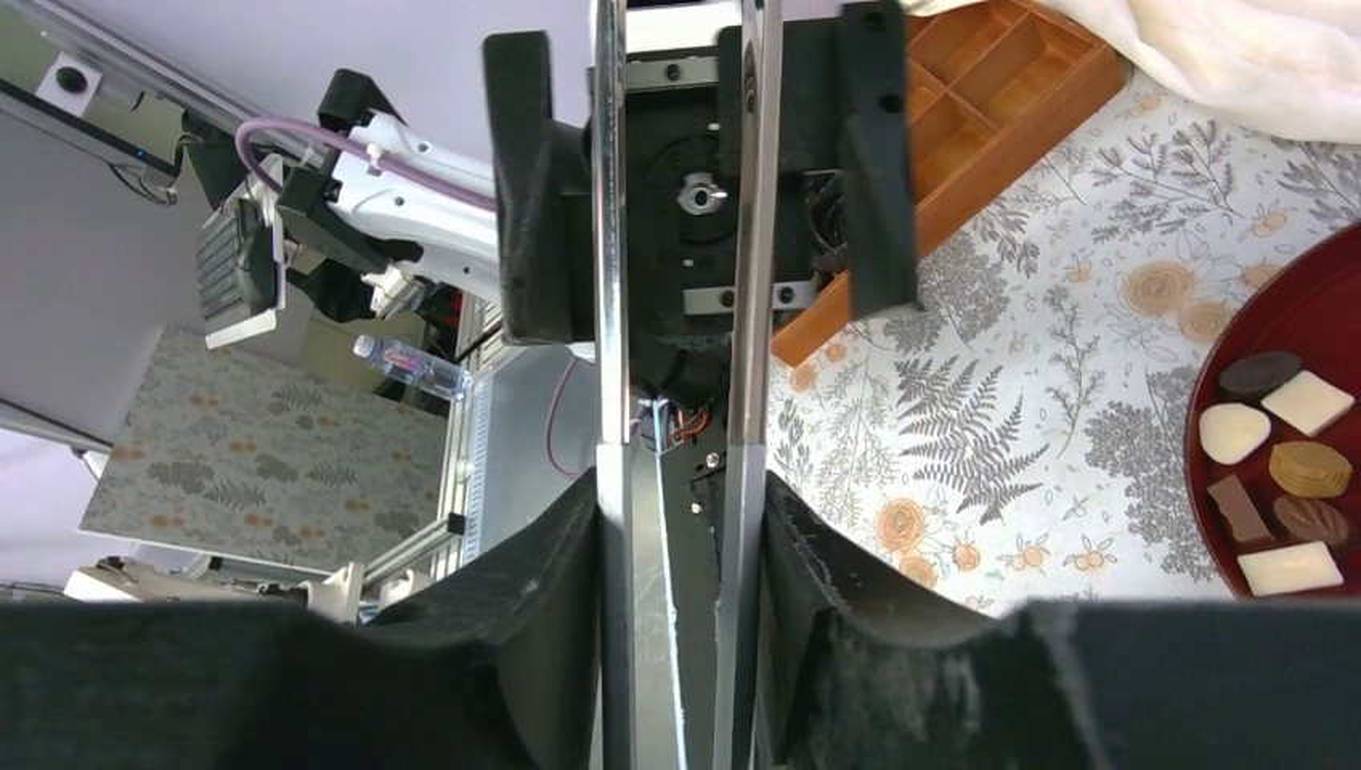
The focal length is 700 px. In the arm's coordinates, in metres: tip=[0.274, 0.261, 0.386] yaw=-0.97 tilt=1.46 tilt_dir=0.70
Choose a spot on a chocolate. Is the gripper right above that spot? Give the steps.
Chocolate: pixel (1249, 530)
Going straight down, the gripper lands at: (1134, 679)
Offset right in the picture ≈ 0.079 m
Offset up in the picture ≈ 0.064 m
Picture right, in the arm's axes = (cos(yaw), sin(yaw)) = (cos(-0.97), sin(-0.97)) = (0.565, -0.825)
Picture up, in the arm's axes = (-sin(yaw), cos(yaw)) = (0.825, 0.565)
Move = offset right · picture right + offset up · picture up = 0.079 · (0.565, -0.825) + 0.064 · (0.825, 0.565) = (0.097, -0.029) m
Goal = tip + move = (0.274, 0.261) + (0.097, -0.029) = (0.371, 0.232) m
Distance to move = √(0.097² + (-0.029)²) = 0.101 m
Lined up (within 0.02 m)? 0.101 ≥ 0.02, so no
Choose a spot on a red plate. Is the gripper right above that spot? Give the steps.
Red plate: pixel (1302, 316)
Going straight down, the gripper lands at: (1134, 679)
Offset right in the picture ≈ 0.143 m
Offset up in the picture ≈ 0.178 m
Picture right, in the arm's axes = (cos(yaw), sin(yaw)) = (cos(-0.97), sin(-0.97)) = (0.565, -0.825)
Picture up, in the arm's axes = (-sin(yaw), cos(yaw)) = (0.825, 0.565)
Move = offset right · picture right + offset up · picture up = 0.143 · (0.565, -0.825) + 0.178 · (0.825, 0.565) = (0.228, -0.017) m
Goal = tip + move = (0.274, 0.261) + (0.228, -0.017) = (0.502, 0.244) m
Distance to move = √(0.228² + (-0.017)²) = 0.229 m
Lined up (within 0.02 m)? 0.229 ≥ 0.02, so no
